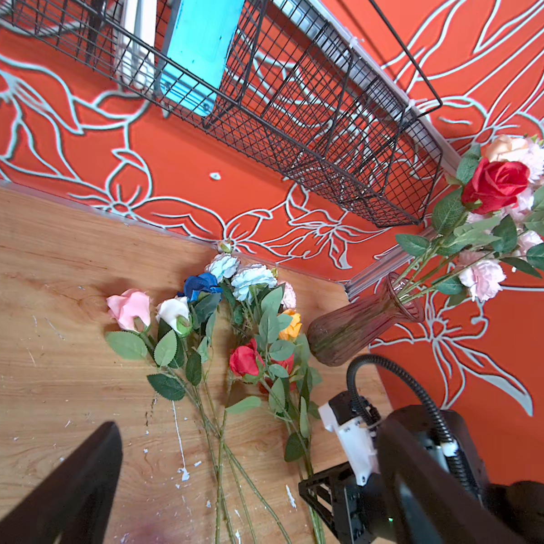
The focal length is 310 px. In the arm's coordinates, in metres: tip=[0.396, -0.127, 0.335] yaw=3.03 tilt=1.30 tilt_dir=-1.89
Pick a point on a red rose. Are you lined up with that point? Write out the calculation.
Red rose: pixel (495, 186)
Where the gripper would land, going straight down: (39, 535)
Offset right in the image ~ 0.262 m
Offset up in the image ~ 0.247 m
Image right, in the arm's axes = (cos(yaw), sin(yaw)) = (cos(3.03), sin(3.03)) = (-0.994, 0.111)
Image up, in the arm's axes = (-sin(yaw), cos(yaw)) = (-0.111, -0.994)
Move = offset right * image right + offset up * image up = 0.262 * (-0.994, 0.111) + 0.247 * (-0.111, -0.994) = (-0.288, -0.216) m
Target = tip + move = (0.396, -0.127) + (-0.288, -0.216) = (0.108, -0.343) m
Length of the move = sqrt((-0.288)**2 + (-0.216)**2) = 0.360 m
Lined up (within 0.02 m)? 0.360 >= 0.02, so no
